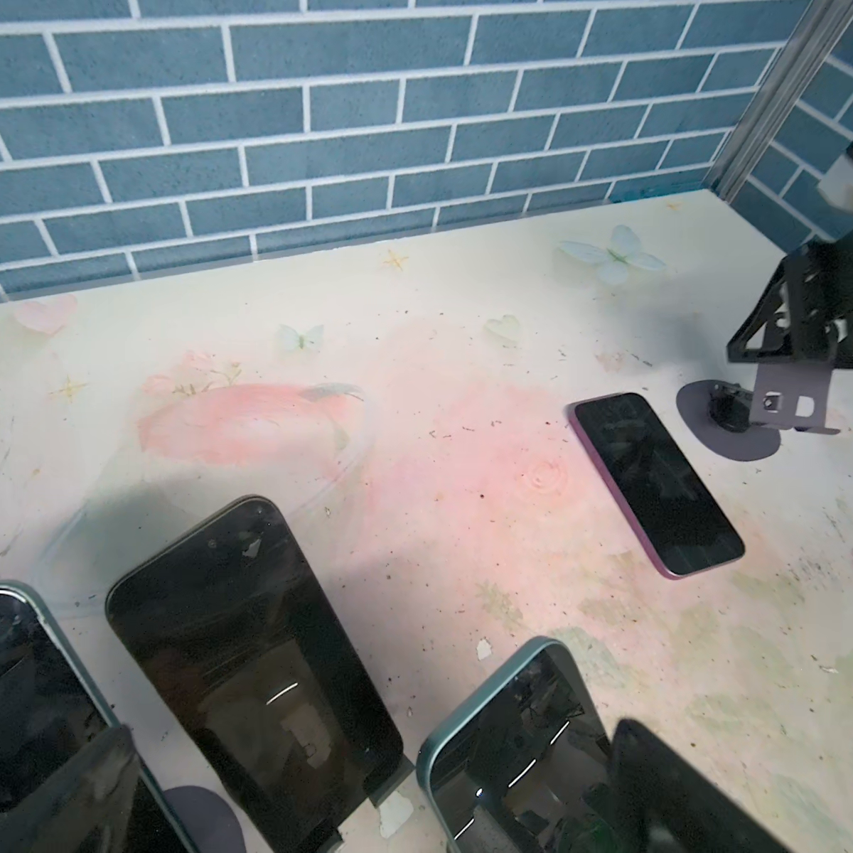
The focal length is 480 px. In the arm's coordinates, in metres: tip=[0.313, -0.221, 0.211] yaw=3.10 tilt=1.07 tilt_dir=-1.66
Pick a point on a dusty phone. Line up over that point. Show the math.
Dusty phone: pixel (682, 528)
Spot straight below the gripper: (335, 786)
Gap right in the image: about 0.252 m
Gap up in the image: about 0.149 m
Image right, in the arm's axes = (cos(yaw), sin(yaw)) = (cos(3.10), sin(3.10)) = (-0.999, 0.042)
Image up, in the arm's axes = (-sin(yaw), cos(yaw)) = (-0.042, -0.999)
Move = gap right * image right + gap up * image up = 0.252 * (-0.999, 0.042) + 0.149 * (-0.042, -0.999) = (-0.258, -0.138) m
Target = tip + move = (0.313, -0.221) + (-0.258, -0.138) = (0.055, -0.359) m
Length of the move = sqrt((-0.258)^2 + (-0.138)^2) = 0.293 m
Lined up before the move (within 0.02 m)? 0.293 >= 0.02, so no
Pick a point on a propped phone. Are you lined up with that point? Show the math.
Propped phone: pixel (223, 620)
Spot straight below the gripper: (335, 786)
Gap right in the image: about -0.048 m
Gap up in the image: about 0.049 m
Image right, in the arm's axes = (cos(yaw), sin(yaw)) = (cos(3.10), sin(3.10)) = (-0.999, 0.042)
Image up, in the arm's axes = (-sin(yaw), cos(yaw)) = (-0.042, -0.999)
Move = gap right * image right + gap up * image up = -0.048 * (-0.999, 0.042) + 0.049 * (-0.042, -0.999) = (0.046, -0.051) m
Target = tip + move = (0.313, -0.221) + (0.046, -0.051) = (0.359, -0.272) m
Length of the move = sqrt(0.046^2 + (-0.051)^2) = 0.069 m
Lined up (within 0.02 m)? 0.069 >= 0.02, so no
